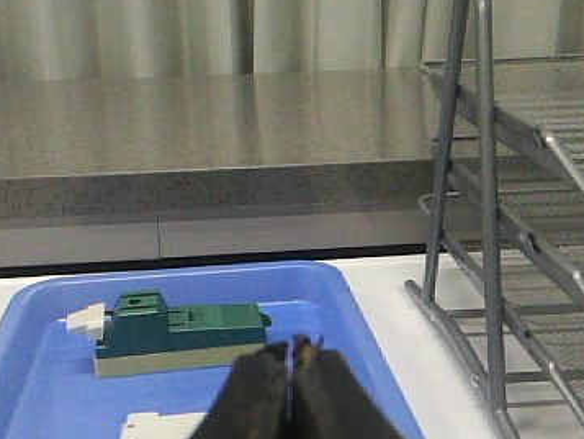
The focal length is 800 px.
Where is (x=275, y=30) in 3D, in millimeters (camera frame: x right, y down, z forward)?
(-26, -302, 1284)

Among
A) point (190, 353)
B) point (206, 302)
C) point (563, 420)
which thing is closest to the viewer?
point (563, 420)

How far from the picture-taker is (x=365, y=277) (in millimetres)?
723

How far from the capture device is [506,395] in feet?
1.72

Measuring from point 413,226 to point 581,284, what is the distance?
38.3 cm

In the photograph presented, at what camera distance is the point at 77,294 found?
2.120 ft

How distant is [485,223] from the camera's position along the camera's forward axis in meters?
0.48

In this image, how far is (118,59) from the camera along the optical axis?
4.201 feet

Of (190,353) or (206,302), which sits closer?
(190,353)

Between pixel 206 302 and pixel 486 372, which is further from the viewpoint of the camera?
pixel 206 302

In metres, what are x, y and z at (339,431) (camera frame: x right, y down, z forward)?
(0.005, 0.024, 0.092)

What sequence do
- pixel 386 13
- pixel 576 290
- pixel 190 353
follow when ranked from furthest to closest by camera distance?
pixel 386 13, pixel 190 353, pixel 576 290

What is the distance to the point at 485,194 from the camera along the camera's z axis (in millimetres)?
475

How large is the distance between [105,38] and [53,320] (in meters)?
0.75

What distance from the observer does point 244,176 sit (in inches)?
28.73

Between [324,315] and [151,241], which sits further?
[151,241]

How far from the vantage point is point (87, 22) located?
126.8 cm

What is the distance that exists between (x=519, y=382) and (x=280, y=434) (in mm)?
443

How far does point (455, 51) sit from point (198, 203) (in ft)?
0.99

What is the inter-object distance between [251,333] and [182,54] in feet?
2.72

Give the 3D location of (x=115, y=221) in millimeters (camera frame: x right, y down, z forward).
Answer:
(-163, 2, 739)

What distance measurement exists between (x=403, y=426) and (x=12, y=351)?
0.28 m

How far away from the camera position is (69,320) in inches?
22.08
